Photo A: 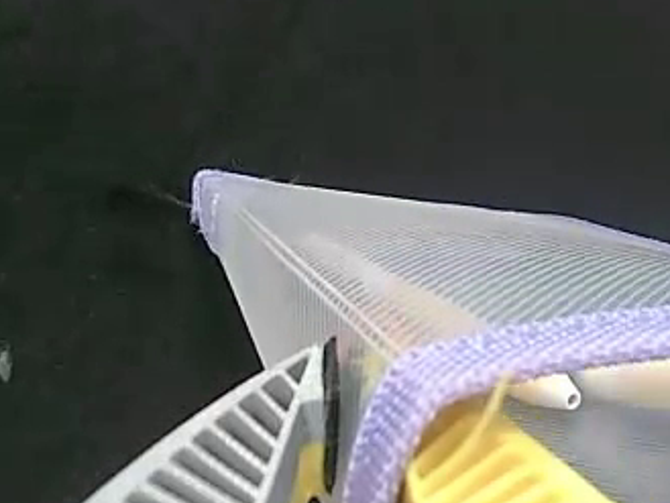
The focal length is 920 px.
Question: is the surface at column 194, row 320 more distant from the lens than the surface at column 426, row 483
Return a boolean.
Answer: True

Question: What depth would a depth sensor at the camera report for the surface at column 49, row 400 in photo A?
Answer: 0.267 meters.

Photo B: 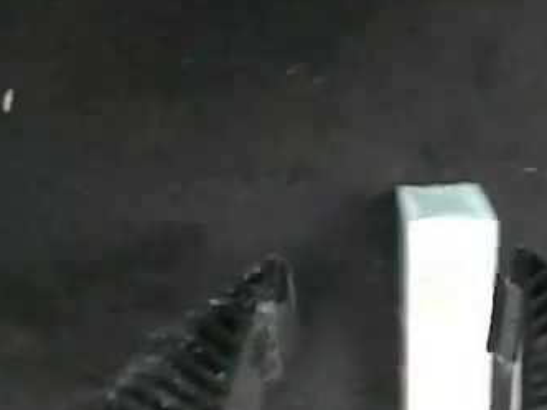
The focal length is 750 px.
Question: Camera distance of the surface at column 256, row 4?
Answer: 0.136 meters.

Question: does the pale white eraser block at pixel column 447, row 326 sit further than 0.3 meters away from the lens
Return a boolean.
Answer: False

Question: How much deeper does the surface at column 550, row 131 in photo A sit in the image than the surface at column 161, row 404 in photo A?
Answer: 0.077 meters.

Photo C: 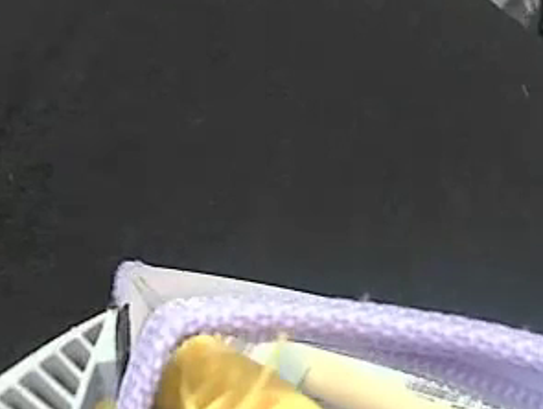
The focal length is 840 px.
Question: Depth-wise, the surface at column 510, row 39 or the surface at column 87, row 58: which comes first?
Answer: The surface at column 87, row 58.

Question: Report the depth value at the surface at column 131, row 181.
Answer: 0.299 meters.

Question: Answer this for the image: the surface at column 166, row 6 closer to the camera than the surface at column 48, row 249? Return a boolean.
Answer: False

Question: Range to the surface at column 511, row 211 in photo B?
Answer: 0.151 meters.

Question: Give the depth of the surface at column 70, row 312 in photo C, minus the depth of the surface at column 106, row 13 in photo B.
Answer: 0.138 meters.

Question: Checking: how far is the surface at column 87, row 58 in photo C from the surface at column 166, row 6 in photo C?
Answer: 0.042 meters.

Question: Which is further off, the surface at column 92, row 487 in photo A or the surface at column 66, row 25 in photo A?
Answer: The surface at column 66, row 25 in photo A.

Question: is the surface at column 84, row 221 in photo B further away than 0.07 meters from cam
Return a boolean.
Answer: True

